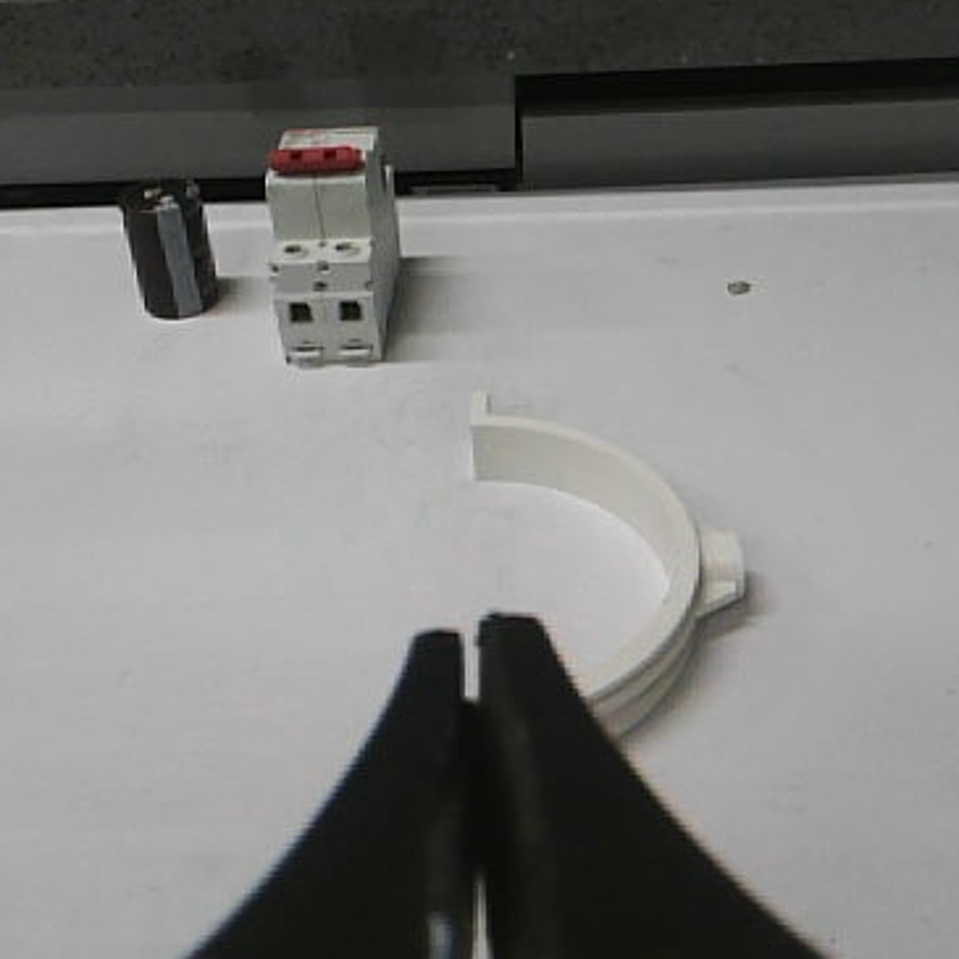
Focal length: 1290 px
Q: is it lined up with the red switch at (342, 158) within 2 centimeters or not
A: no
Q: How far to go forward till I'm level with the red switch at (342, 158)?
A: 13.1 inches
